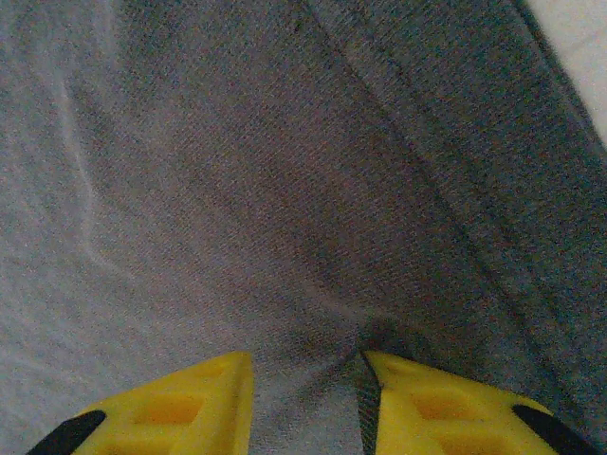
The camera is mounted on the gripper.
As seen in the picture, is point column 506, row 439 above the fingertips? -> No.
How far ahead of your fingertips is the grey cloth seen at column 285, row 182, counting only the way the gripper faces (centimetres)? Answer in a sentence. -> Measured along the approach axis, the fingertips are short of the grey cloth by 0.7 cm.
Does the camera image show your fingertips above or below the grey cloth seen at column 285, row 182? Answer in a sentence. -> In the camera image, the fingertips are below the grey cloth seen at column 285, row 182.
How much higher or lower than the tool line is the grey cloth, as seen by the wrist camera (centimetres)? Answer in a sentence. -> Relative to where the jaws point in the wrist view, the grey cloth is 4.7 cm up.
